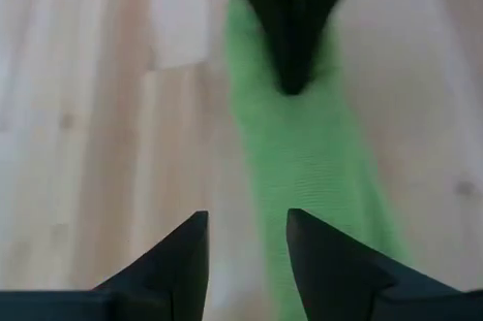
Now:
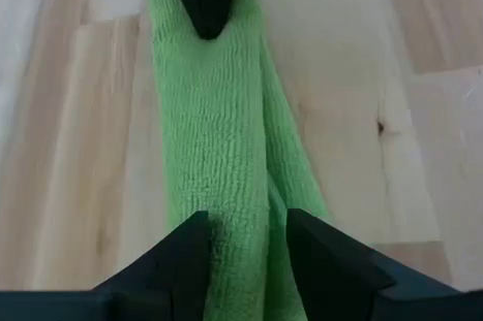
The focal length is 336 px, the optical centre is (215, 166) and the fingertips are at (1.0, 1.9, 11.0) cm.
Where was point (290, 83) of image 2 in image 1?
[367, 141]
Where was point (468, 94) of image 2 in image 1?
out of view
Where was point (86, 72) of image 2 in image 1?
[158, 120]
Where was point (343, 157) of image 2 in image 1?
[428, 218]
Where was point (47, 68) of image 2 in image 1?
[117, 114]
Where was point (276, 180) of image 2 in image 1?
[372, 237]
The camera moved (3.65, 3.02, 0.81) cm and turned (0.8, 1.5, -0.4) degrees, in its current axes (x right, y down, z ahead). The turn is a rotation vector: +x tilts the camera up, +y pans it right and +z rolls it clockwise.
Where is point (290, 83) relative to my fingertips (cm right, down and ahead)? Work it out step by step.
Match in image 1: (367, 141)
Lens distortion: small
Corrected for the turn = (367, 141) rotated by (-0.8, -1.5, 0.4) degrees = (357, 147)
Parallax in x = 357 − 290 = 67 px
Pixels from centre = 357 − 215 = 142 px
Depth = (focal length × move right − pixels from centre × move ahead) ÷ parallax = (336 × 3.65 − 142 × 0.81) ÷ 67 = (1226.4 − 115.02) ÷ 67 = 1111.38 ÷ 67 = 16.6 cm
Right of the camera = (x − centre x) × depth ÷ focal length = (290 − 215) × 16.6 ÷ 336 = 3.7 cm
Down from the camera = (y − centre y) × depth ÷ focal length = (83 − 166) × 16.6 ÷ 336 = -4.1 cm
From the fingertips = (right, down, depth) − fingertips = (3.7, -4.1, 16.6) − (1.0, 1.9, 11.0) = (2.7, -6.0, 5.6) cm
Between the fingers? no
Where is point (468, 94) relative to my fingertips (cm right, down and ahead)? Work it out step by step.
Match in image 1: out of view, so can't triangulate
Depth by eye ≈ 14.2 cm
Right of the camera ≈ 10.9 cm
Down from the camera ≈ -3.1 cm
From the fingertips = (right, down, depth) − fingertips = (10.9, -3.1, 14.2) − (1.0, 1.9, 11.0) = (9.9, -5.0, 3.2) cm
Between the fingers? no
